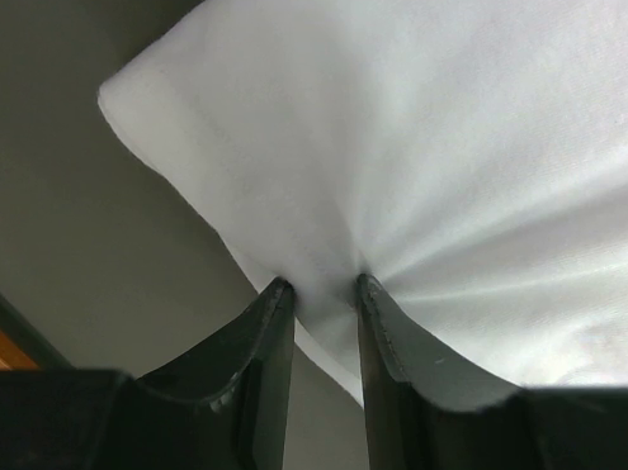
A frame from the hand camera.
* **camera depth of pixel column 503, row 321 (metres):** 0.142
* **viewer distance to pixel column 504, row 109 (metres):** 0.113
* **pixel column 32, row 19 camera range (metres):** 0.136
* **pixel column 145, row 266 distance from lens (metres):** 0.174
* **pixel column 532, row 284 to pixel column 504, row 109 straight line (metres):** 0.051
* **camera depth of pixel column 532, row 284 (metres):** 0.135
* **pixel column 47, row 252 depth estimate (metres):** 0.185
